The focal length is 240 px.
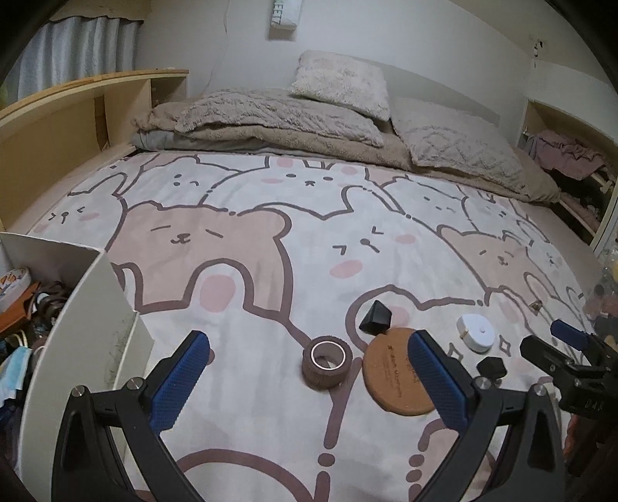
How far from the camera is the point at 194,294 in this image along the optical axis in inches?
9.98

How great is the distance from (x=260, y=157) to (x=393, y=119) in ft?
1.97

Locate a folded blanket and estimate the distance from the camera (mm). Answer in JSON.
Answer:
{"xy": [294, 120], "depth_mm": 629}

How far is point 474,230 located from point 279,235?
1.454 feet

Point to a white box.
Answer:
(83, 328)

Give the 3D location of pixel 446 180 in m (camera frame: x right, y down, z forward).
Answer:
(0.490, -0.296, 0.690)

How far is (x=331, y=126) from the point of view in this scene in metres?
0.65

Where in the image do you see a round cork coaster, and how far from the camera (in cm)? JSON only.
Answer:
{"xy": [398, 371], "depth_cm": 19.4}

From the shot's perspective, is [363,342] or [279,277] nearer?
[363,342]

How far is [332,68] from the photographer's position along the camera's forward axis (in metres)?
0.66

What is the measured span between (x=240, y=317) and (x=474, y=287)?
1.123 ft

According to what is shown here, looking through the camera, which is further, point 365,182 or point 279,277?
point 365,182

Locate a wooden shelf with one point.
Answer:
[77,116]

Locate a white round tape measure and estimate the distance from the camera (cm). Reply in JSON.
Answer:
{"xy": [476, 332], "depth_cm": 22.3}

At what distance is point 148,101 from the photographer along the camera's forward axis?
0.57 metres

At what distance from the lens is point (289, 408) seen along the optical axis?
0.17 meters

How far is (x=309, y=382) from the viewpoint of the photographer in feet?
0.63

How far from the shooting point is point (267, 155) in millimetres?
614

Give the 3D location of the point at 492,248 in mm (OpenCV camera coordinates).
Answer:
(407, -37, 403)

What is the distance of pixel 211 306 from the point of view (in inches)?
9.67

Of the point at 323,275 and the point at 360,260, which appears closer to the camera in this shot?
the point at 323,275

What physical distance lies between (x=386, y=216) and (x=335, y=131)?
394 mm

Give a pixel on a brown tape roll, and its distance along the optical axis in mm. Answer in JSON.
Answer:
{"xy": [326, 364], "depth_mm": 193}
